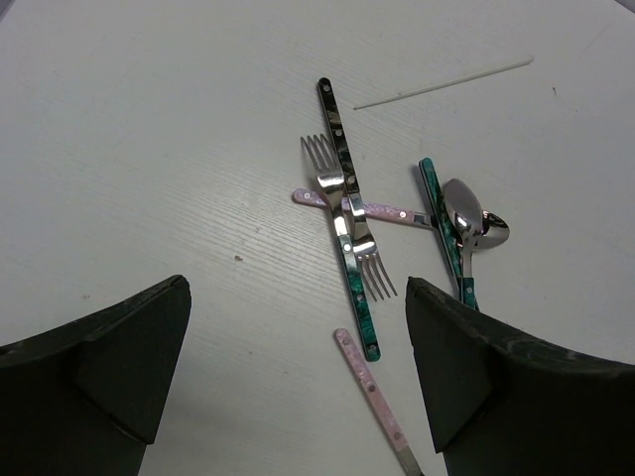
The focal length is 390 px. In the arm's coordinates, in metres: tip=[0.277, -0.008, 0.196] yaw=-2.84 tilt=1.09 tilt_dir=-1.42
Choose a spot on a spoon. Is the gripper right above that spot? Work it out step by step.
Spoon: pixel (463, 208)
Going straight down, the gripper lands at: (242, 301)
Error right in the picture ≈ 0.199 m
Error up in the picture ≈ 0.088 m
Picture right, in the arm's axes = (cos(yaw), sin(yaw)) = (cos(-2.84), sin(-2.84)) = (-0.955, -0.297)
Picture up, in the arm's axes = (-sin(yaw), cos(yaw)) = (0.297, -0.955)
Move = error right × picture right + error up × picture up = 0.199 × (-0.955, -0.297) + 0.088 × (0.297, -0.955) = (-0.164, -0.143) m
New position = tip + move = (0.277, -0.008) + (-0.164, -0.143) = (0.113, -0.151) m
Length of the move = √((-0.164)² + (-0.143)²) = 0.218 m
Lined up (within 0.02 m)? 0.218 ≥ 0.02, so no
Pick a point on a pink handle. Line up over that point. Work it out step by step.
Pink handle: pixel (305, 197)
Going straight down, the gripper lands at: (242, 301)
Error right in the picture ≈ 0.049 m
Error up in the picture ≈ 0.091 m
Picture right, in the arm's axes = (cos(yaw), sin(yaw)) = (cos(-2.84), sin(-2.84)) = (-0.955, -0.297)
Picture up, in the arm's axes = (-sin(yaw), cos(yaw)) = (0.297, -0.955)
Move = error right × picture right + error up × picture up = 0.049 × (-0.955, -0.297) + 0.091 × (0.297, -0.955) = (-0.020, -0.101) m
New position = tip + move = (0.277, -0.008) + (-0.020, -0.101) = (0.257, -0.109) m
Length of the move = √((-0.020)² + (-0.101)²) = 0.103 m
Lined up already (within 0.02 m)? 0.103 ≥ 0.02, so no
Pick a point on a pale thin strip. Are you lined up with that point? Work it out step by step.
Pale thin strip: pixel (528, 59)
Going straight down, the gripper lands at: (242, 301)
Error right in the picture ≈ 0.309 m
Error up in the picture ≈ 0.275 m
Picture right, in the arm's axes = (cos(yaw), sin(yaw)) = (cos(-2.84), sin(-2.84)) = (-0.955, -0.297)
Picture up, in the arm's axes = (-sin(yaw), cos(yaw)) = (0.297, -0.955)
Move = error right × picture right + error up × picture up = 0.309 × (-0.955, -0.297) + 0.275 × (0.297, -0.955) = (-0.213, -0.354) m
New position = tip + move = (0.277, -0.008) + (-0.213, -0.354) = (0.064, -0.362) m
Length of the move = √((-0.213)² + (-0.354)²) = 0.413 m
Lined up (within 0.02 m)? 0.413 ≥ 0.02, so no
